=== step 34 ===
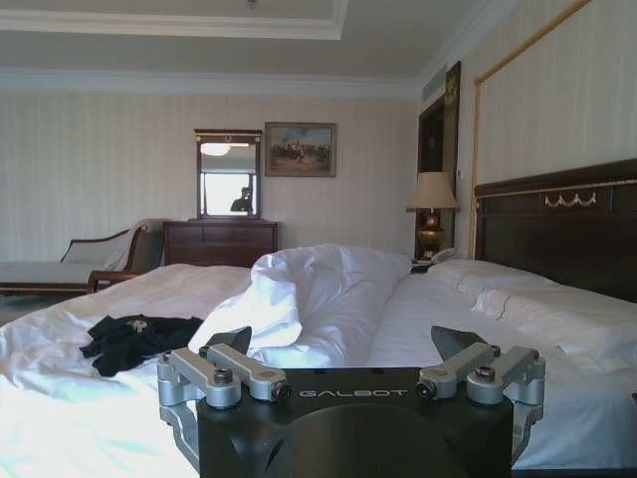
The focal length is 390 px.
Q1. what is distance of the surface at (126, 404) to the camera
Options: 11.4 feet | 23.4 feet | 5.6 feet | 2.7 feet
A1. 2.7 feet

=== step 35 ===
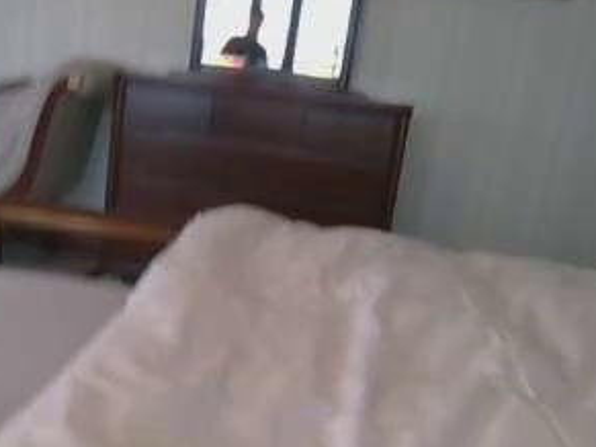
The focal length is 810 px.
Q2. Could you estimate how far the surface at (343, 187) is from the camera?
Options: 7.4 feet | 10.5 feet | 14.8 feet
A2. 10.5 feet

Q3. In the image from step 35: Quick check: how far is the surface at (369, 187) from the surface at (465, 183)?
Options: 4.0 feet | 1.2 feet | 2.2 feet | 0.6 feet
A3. 2.2 feet

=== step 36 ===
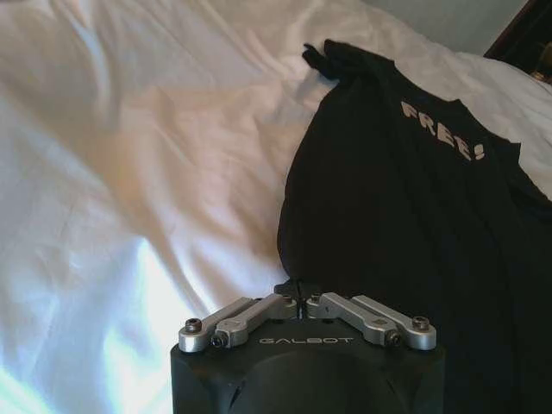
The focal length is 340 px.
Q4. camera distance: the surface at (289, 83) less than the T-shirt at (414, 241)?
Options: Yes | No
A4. No

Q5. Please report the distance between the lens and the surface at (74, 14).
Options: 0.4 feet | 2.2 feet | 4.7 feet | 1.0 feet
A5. 1.0 feet

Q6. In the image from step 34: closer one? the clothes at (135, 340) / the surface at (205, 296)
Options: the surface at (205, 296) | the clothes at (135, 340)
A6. the clothes at (135, 340)

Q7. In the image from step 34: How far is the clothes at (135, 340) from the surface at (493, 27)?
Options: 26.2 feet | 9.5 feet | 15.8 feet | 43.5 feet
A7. 9.5 feet

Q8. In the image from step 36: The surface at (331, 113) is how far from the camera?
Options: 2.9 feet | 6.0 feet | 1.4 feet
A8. 1.4 feet

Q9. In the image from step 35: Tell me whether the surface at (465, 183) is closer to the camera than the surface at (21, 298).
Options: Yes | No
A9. No

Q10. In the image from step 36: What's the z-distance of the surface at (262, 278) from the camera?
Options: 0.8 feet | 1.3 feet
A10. 0.8 feet

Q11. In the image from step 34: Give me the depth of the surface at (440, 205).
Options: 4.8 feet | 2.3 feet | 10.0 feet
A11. 10.0 feet

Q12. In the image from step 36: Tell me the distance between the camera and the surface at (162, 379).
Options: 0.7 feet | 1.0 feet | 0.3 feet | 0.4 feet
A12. 0.7 feet

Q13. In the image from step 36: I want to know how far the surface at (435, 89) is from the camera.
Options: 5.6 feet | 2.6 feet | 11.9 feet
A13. 2.6 feet

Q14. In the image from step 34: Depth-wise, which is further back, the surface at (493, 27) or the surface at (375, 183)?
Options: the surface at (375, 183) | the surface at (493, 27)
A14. the surface at (375, 183)

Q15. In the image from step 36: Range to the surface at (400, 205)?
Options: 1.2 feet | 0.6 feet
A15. 1.2 feet

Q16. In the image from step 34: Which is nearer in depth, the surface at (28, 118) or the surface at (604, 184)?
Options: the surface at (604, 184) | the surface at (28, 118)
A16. the surface at (604, 184)

